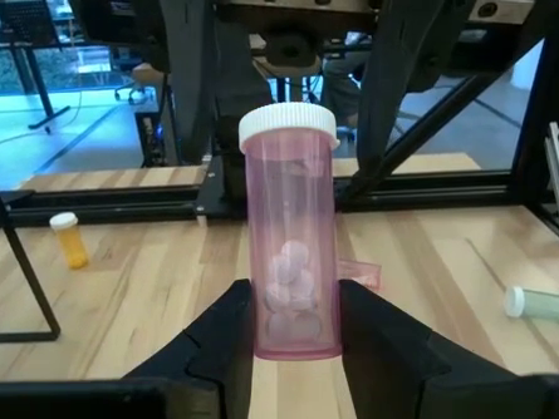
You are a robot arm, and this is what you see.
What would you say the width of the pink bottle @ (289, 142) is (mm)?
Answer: ~21 mm
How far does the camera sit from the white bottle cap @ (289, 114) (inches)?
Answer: ~3.9 in
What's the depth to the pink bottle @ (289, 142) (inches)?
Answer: ~3.9 in
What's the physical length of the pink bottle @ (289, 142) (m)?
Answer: ~0.061 m
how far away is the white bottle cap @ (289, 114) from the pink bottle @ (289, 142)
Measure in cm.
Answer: ~0.7 cm
